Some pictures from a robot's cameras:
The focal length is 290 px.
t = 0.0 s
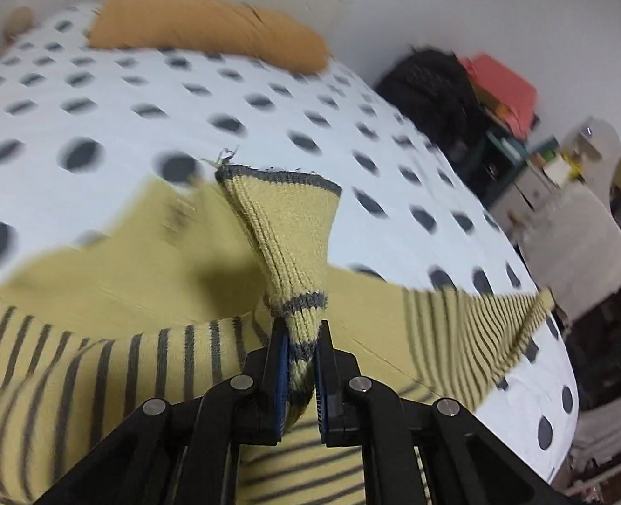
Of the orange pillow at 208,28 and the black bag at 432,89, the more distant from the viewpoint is the black bag.
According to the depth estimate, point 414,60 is 127.0 cm from the camera.
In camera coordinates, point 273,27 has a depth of 71.9 cm.
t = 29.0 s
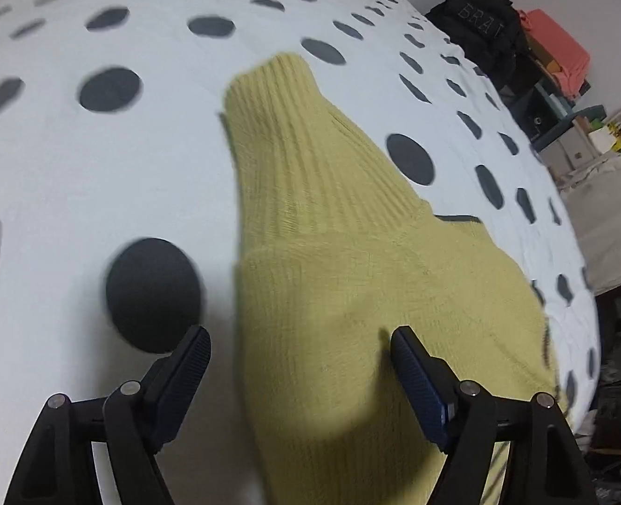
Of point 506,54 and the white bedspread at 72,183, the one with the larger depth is point 506,54.
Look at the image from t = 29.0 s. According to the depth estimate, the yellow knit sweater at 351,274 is 13.0 cm from the camera.
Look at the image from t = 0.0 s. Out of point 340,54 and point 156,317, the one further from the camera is point 340,54.
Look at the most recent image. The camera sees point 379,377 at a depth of 10.9 cm.
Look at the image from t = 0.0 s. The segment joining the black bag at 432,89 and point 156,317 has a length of 156.1 cm.
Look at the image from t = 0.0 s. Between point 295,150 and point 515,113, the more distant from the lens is point 515,113.
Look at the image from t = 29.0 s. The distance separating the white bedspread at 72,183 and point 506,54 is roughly 157.3 cm.
